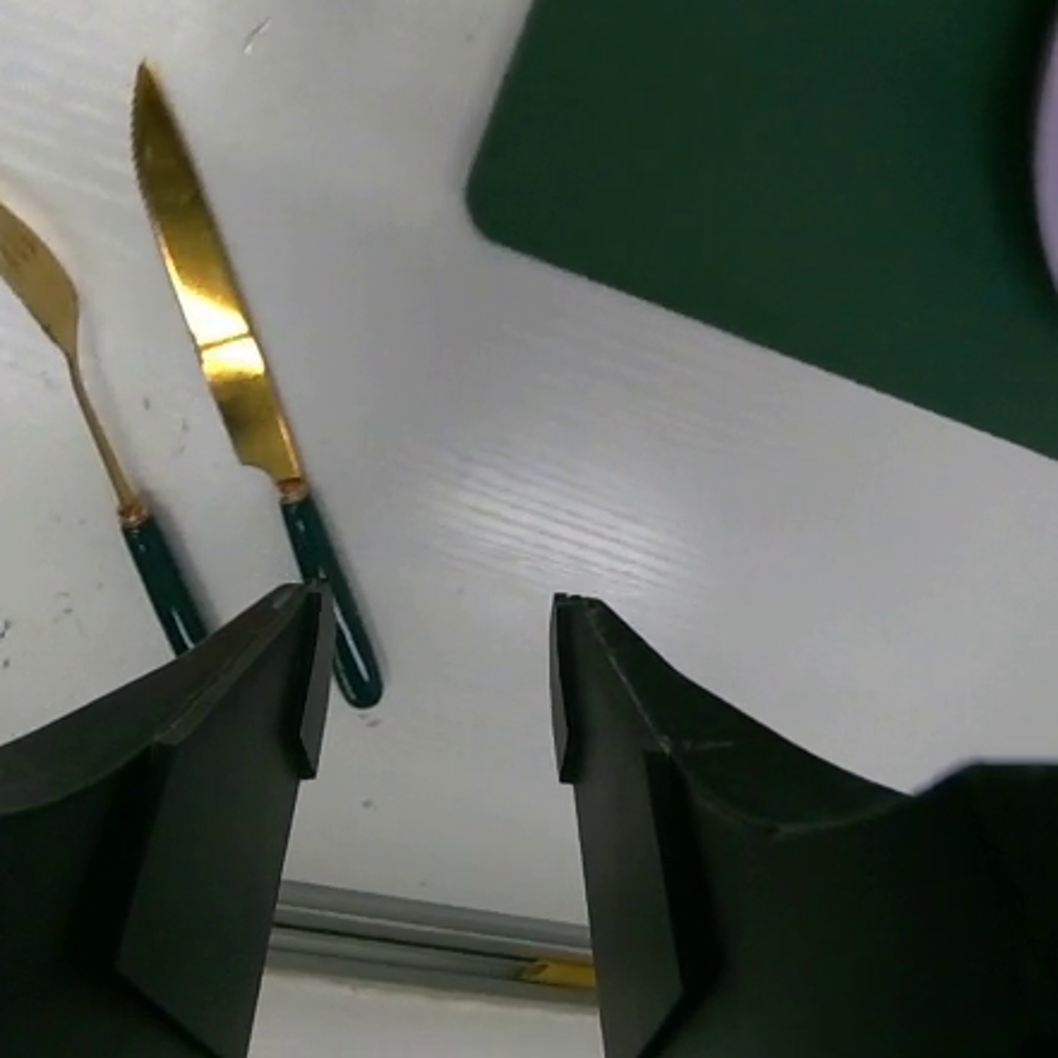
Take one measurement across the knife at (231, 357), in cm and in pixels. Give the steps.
Actual size ~ 19.0 cm
Edges: (134, 92), (360, 706)
Size in the image = sqrt((360 - 134)**2 + (706 - 92)**2) = 654 px
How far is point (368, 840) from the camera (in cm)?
35.3
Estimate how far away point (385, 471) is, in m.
0.278
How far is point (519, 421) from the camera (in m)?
0.277
